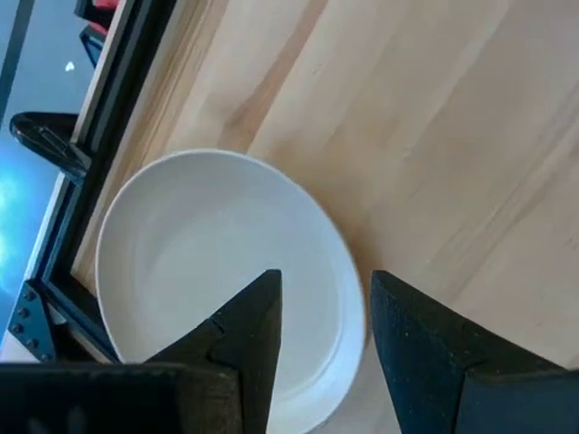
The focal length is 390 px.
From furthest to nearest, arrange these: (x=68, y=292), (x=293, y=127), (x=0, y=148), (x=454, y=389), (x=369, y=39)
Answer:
1. (x=0, y=148)
2. (x=68, y=292)
3. (x=293, y=127)
4. (x=369, y=39)
5. (x=454, y=389)

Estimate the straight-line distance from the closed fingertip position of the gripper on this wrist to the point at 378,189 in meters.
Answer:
0.133

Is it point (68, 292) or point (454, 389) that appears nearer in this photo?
point (454, 389)

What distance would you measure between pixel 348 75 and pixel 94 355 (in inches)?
11.87

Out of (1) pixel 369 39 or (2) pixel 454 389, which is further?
(1) pixel 369 39

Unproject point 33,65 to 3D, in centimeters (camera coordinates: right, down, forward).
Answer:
(-97.6, -57.7, 149.2)

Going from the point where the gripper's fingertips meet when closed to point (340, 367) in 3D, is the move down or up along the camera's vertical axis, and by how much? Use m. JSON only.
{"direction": "down", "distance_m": 0.070}

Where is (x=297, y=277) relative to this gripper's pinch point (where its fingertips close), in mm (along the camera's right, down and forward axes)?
(-7, 20, 149)

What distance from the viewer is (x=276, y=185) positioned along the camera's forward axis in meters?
0.237

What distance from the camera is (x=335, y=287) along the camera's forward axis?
24.5 centimetres

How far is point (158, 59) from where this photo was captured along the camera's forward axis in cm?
27.4

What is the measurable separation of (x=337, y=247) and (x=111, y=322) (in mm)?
178

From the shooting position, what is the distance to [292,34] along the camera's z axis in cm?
23.6

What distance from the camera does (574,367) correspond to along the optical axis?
205 mm

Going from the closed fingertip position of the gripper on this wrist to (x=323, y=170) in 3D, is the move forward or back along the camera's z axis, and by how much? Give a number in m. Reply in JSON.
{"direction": "forward", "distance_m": 0.132}

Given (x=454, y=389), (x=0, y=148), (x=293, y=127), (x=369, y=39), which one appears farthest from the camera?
(x=0, y=148)

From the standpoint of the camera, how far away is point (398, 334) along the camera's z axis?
0.272 feet

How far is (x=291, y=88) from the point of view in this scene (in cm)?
24.1

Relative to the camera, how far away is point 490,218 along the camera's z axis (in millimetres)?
210

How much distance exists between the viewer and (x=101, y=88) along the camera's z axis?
0.895ft

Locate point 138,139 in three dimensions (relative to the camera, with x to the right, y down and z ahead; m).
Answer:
(-0.112, -0.058, 0.291)

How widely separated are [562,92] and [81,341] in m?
0.382

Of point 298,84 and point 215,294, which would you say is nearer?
point 298,84

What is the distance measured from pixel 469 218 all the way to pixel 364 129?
78mm

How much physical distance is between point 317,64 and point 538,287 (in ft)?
0.578

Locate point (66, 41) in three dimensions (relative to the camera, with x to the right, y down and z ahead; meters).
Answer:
(-0.799, -0.630, 1.407)
